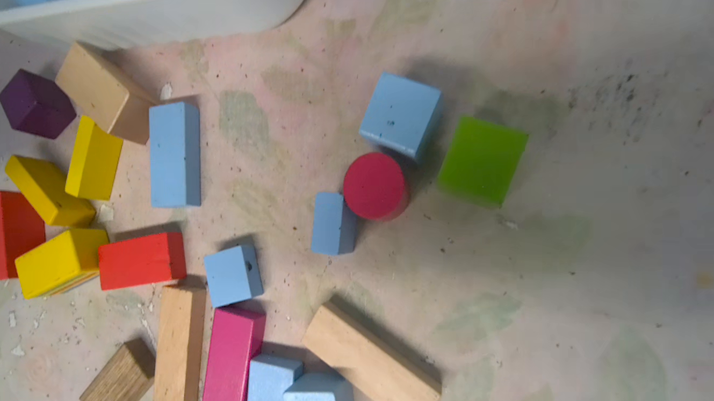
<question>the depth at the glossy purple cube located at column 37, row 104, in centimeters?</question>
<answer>roughly 25.0 cm</answer>
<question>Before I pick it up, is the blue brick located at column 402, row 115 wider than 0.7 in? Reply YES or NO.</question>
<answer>YES</answer>
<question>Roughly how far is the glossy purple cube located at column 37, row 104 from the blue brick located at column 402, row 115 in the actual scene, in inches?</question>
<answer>roughly 9.9 in</answer>
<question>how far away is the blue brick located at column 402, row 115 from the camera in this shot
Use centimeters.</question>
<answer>roughly 17.1 cm</answer>
